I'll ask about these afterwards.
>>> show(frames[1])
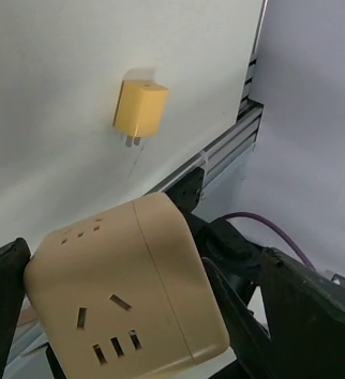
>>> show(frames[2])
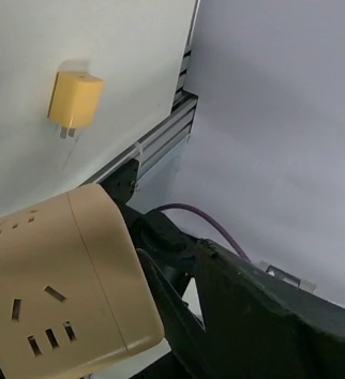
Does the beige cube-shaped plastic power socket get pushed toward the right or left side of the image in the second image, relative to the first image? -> left
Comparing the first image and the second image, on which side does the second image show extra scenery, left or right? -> right
